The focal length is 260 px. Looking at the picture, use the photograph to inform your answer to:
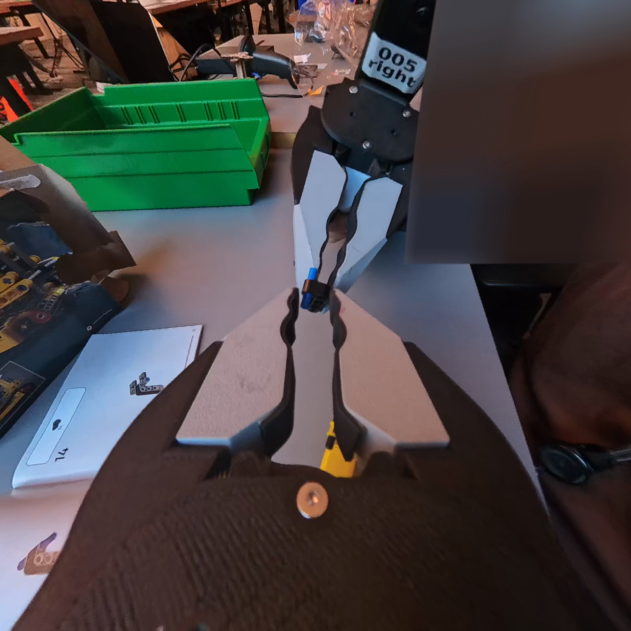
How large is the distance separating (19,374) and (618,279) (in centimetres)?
44.9

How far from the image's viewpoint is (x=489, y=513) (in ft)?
0.168

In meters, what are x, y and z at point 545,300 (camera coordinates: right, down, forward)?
(0.325, -0.021, 0.374)

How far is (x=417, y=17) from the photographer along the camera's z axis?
0.429 feet

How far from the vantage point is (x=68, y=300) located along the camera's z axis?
0.217 metres

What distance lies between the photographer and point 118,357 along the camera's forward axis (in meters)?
0.230

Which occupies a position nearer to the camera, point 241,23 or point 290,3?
point 241,23

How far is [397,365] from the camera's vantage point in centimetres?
8.5

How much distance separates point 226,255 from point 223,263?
1.5 cm

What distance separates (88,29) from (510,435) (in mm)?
3054

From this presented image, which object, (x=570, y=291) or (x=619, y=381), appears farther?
(x=570, y=291)

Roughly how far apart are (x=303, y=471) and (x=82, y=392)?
18.5 cm

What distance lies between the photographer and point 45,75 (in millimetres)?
3677

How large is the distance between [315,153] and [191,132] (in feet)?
0.694

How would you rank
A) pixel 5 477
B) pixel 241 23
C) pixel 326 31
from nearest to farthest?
pixel 5 477 < pixel 326 31 < pixel 241 23

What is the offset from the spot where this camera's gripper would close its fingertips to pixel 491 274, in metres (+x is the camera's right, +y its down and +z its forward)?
(0.235, -0.040, 0.201)

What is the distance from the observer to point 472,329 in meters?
0.238

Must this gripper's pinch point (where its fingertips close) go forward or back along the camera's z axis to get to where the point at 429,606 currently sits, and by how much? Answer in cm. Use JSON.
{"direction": "back", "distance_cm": 11.4}

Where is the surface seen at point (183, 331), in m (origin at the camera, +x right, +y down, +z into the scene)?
(-0.123, 0.015, 0.245)

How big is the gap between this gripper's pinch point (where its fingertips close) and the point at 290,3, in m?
6.390

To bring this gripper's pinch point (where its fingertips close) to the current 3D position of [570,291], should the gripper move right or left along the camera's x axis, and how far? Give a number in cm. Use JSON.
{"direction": "right", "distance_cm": 23.3}

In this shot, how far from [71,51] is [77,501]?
22.382ft

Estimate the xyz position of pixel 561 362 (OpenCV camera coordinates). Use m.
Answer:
(0.218, 0.042, 0.235)

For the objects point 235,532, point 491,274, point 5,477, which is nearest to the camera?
point 235,532

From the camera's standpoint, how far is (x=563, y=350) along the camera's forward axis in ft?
0.769

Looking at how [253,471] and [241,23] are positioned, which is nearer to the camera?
[253,471]

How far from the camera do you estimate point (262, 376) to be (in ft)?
0.265
